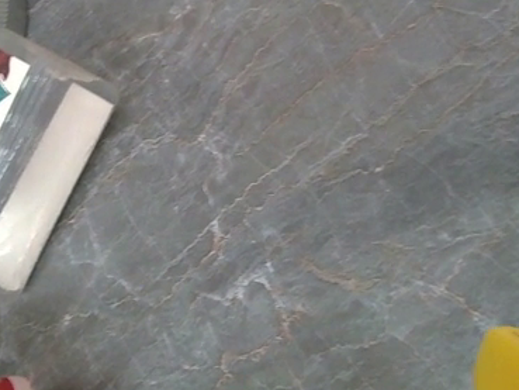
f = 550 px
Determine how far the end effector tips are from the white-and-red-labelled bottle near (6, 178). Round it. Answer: Roughly 19 cm
